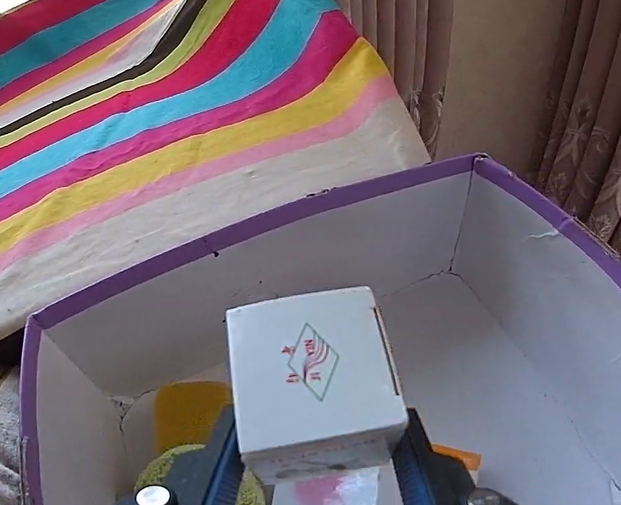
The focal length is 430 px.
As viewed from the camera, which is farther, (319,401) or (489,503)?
(319,401)

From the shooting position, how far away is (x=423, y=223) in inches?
11.46

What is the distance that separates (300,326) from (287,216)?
139 millimetres

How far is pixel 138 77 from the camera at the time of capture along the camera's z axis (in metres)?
0.460

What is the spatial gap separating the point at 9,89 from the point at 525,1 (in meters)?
0.897

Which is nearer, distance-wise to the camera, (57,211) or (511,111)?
(57,211)

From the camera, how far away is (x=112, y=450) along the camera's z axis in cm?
23.3

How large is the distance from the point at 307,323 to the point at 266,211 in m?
0.135

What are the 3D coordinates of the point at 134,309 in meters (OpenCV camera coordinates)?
(-0.101, 0.030, 0.230)

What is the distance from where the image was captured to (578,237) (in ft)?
0.718

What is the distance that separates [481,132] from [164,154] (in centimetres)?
71.7

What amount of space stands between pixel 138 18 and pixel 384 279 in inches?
22.35

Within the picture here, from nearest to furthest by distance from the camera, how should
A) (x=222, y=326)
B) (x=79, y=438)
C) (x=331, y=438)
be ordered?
(x=331, y=438), (x=79, y=438), (x=222, y=326)

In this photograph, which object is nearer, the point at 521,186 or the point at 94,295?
the point at 94,295

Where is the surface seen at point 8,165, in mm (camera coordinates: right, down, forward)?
(-304, -98, 350)

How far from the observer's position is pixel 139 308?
23.2 centimetres

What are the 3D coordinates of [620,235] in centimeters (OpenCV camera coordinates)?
(67.0, -6.0, 75.8)

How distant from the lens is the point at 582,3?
2.019ft

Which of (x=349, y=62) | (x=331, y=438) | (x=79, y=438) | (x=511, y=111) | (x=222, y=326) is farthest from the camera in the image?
(x=511, y=111)

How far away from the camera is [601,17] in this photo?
0.570 metres

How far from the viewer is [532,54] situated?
72.2 centimetres

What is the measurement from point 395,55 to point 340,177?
1.401 feet

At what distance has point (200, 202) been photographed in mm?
262
